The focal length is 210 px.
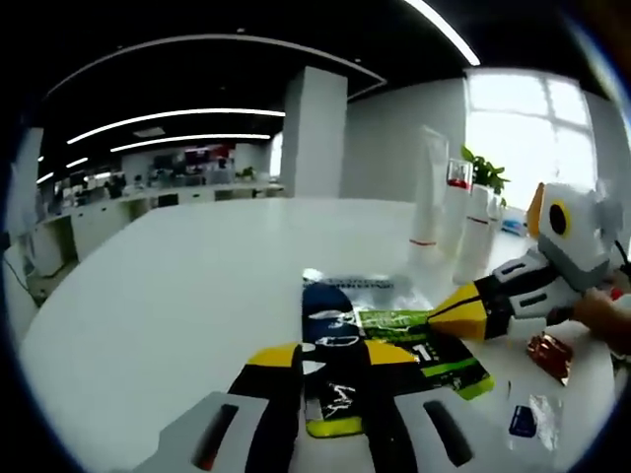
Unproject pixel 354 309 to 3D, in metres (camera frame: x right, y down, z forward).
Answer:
(0.022, 0.048, 0.160)

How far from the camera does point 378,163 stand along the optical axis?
119.57 inches

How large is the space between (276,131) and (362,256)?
16.932ft

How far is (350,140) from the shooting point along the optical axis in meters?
3.45

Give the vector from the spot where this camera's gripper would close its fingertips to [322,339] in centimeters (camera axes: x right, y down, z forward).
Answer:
(0.1, 0.5, -0.3)

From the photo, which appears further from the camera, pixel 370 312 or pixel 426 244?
pixel 426 244

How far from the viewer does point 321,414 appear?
0.08 meters

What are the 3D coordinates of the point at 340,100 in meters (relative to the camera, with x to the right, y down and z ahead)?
(0.216, -2.232, 2.555)

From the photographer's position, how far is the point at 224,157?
4.01 meters

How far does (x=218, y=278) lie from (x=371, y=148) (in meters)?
3.47

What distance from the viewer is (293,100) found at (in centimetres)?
247.6

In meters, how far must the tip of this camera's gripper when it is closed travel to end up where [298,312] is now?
0.04

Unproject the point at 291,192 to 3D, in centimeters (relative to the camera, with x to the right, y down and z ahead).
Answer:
(-47.6, -77.2, 276.9)

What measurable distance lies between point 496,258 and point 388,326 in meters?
0.36

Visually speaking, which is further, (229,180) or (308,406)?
(229,180)

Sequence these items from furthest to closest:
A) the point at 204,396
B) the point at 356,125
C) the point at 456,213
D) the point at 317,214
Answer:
the point at 356,125 → the point at 317,214 → the point at 456,213 → the point at 204,396

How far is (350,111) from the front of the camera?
130.86 inches

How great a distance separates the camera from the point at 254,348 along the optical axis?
0.12 metres

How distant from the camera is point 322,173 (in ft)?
9.25

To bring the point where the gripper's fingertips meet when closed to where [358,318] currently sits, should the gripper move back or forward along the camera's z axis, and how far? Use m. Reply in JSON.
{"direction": "forward", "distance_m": 0.024}

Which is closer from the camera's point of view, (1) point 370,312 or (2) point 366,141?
(1) point 370,312

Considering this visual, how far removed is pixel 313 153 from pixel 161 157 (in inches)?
139.95

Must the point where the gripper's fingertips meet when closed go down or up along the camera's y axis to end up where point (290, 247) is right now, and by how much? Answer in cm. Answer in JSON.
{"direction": "up", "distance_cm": 5.2}

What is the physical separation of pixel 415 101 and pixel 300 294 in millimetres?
3257

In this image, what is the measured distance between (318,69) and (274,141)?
2512 millimetres

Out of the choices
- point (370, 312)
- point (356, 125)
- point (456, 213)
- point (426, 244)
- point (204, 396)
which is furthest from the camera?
point (356, 125)

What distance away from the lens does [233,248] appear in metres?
0.28
